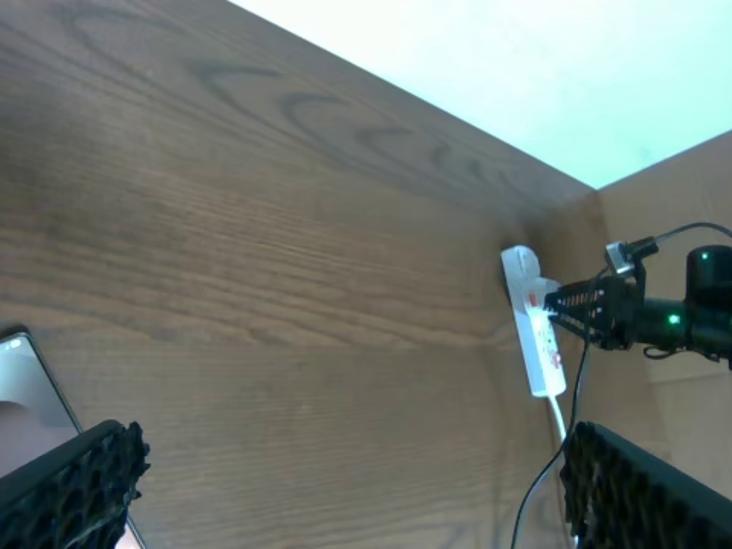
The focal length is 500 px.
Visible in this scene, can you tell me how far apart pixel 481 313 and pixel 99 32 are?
502 millimetres

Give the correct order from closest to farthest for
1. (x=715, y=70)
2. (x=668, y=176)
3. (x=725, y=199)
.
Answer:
(x=715, y=70) < (x=725, y=199) < (x=668, y=176)

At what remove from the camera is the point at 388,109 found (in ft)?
2.09

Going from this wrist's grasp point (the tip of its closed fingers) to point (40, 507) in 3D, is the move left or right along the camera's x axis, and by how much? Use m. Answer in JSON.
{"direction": "left", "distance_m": 0.042}

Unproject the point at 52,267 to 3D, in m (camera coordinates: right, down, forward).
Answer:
(-0.203, -0.004, 0.315)

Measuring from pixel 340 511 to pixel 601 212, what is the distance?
90.8 centimetres

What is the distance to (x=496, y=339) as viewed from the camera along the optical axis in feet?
2.12

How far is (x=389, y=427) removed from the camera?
1.553 ft

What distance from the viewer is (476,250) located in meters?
0.68

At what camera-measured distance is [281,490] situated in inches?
14.86

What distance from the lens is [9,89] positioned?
0.33 meters

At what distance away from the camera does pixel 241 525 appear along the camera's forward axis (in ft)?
1.14

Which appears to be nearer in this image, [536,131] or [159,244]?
[159,244]

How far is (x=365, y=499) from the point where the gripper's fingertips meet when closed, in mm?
370

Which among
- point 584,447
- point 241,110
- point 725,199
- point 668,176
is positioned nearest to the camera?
point 584,447

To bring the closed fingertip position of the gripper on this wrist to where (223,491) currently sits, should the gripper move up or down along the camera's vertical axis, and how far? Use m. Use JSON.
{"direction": "down", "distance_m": 0.120}

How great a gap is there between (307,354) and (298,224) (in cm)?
12.4

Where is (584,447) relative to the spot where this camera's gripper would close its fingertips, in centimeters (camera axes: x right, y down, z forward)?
(4.3, -0.3, -0.5)

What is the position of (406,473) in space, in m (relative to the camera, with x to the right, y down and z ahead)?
(0.038, 0.189, 0.469)

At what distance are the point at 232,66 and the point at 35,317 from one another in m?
0.30

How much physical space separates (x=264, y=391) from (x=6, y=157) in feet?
0.79

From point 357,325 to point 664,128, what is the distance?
2.416ft

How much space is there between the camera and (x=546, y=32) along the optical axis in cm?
61.4

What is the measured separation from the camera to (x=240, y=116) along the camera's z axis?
462mm

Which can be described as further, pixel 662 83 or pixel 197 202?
pixel 662 83

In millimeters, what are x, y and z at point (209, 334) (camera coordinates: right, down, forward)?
(-120, 46, 376)
